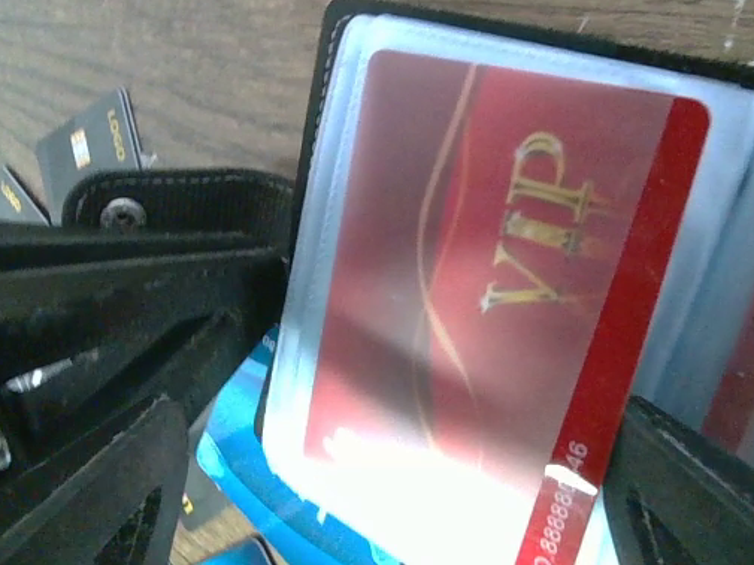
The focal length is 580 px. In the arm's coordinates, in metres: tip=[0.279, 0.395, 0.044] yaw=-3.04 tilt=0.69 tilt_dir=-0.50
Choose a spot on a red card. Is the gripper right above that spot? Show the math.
Red card: at (515, 199)
Going straight down, the gripper lands at: (425, 410)
Gap right in the image ≈ 0.017 m
Gap up in the image ≈ 0.037 m
Image right, in the arm's axes = (cos(yaw), sin(yaw)) = (cos(-3.04), sin(-3.04)) = (-0.995, -0.101)
Image up, in the arm's axes = (-sin(yaw), cos(yaw)) = (0.101, -0.995)
Move = gap right × image right + gap up × image up = 0.017 × (-0.995, -0.101) + 0.037 × (0.101, -0.995) = (-0.013, -0.039) m
Goal = tip + move = (0.279, 0.395) + (-0.013, -0.039) = (0.266, 0.356) m
Length of the move = √((-0.013)² + (-0.039)²) = 0.041 m
Lined up (within 0.02 m)? 0.041 ≥ 0.02, so no
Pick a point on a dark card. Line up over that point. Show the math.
Dark card: at (15, 205)
Going straight down, the gripper lands at: (425, 410)
Gap right in the image ≈ -0.182 m
Gap up in the image ≈ 0.032 m
Image right, in the arm's axes = (cos(yaw), sin(yaw)) = (cos(-3.04), sin(-3.04)) = (-0.995, -0.101)
Image up, in the arm's axes = (-sin(yaw), cos(yaw)) = (0.101, -0.995)
Move = gap right × image right + gap up × image up = -0.182 × (-0.995, -0.101) + 0.032 × (0.101, -0.995) = (0.184, -0.013) m
Goal = tip + move = (0.279, 0.395) + (0.184, -0.013) = (0.463, 0.382) m
Length of the move = √(0.184² + (-0.013)²) = 0.184 m
Lined up before moving (within 0.02 m)? 0.184 ≥ 0.02, so no
